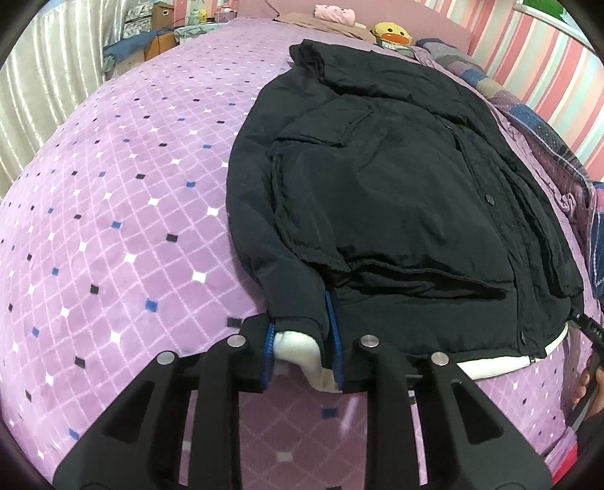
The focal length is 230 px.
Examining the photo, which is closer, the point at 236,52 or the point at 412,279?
the point at 412,279

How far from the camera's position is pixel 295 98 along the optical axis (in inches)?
7.74

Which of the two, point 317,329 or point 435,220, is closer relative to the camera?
point 317,329

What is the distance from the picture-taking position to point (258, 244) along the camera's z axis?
10.1cm

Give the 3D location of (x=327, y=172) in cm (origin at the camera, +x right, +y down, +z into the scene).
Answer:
(1.6, -3.9, 13.2)

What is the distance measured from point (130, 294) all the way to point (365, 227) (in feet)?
0.476

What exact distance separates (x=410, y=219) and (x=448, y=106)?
0.341 m

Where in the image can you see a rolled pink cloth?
(334, 13)

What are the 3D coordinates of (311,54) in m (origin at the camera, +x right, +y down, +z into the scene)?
(0.018, -0.299, 0.284)

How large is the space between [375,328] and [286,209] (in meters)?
0.078

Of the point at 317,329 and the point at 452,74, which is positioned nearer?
the point at 317,329

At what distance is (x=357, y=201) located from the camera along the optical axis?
0.415 feet

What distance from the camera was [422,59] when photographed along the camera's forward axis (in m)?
1.046

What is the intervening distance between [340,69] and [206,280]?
1.105 feet

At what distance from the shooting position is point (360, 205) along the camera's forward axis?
12.6 cm

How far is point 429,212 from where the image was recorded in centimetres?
12.9

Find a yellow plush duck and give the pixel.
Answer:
(390,32)

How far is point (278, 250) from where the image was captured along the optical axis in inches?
4.00

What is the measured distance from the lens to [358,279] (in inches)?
4.59
